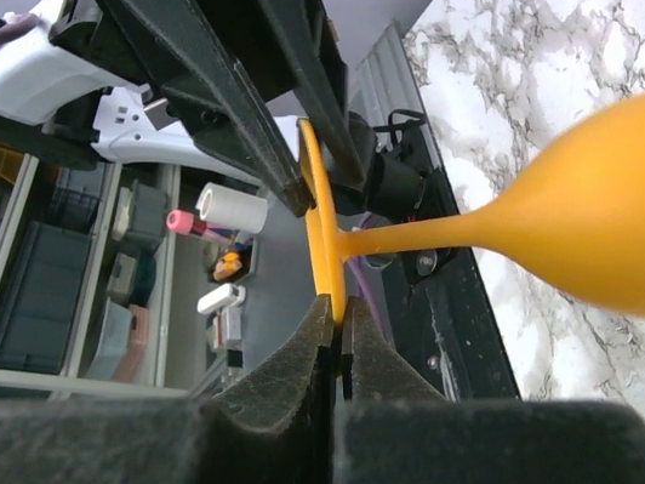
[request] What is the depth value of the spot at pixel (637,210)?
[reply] About 0.133m.
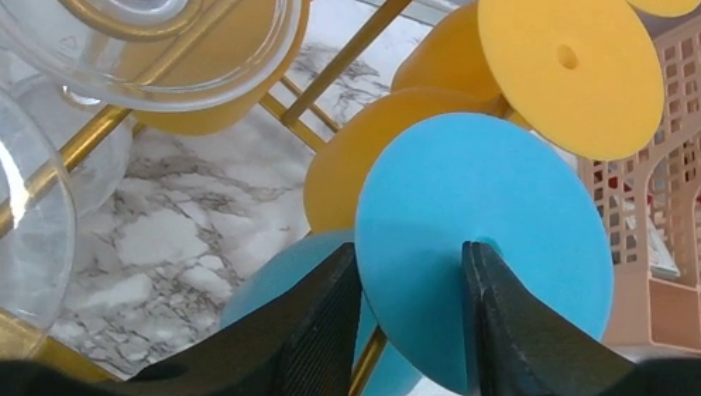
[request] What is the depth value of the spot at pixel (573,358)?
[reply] About 0.074m.
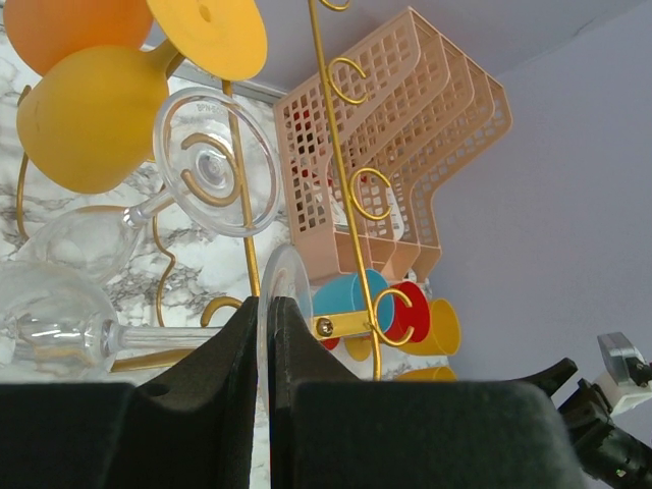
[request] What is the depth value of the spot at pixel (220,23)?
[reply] About 0.219m.
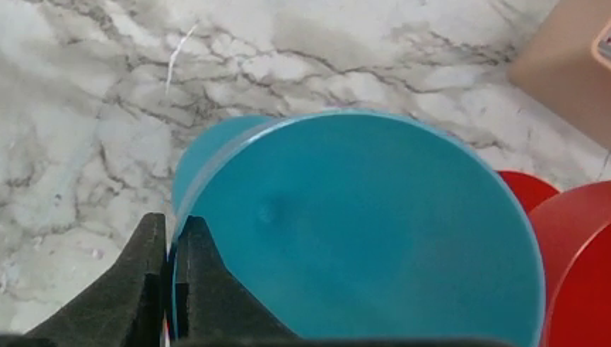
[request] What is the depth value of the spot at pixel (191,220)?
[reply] About 0.135m.
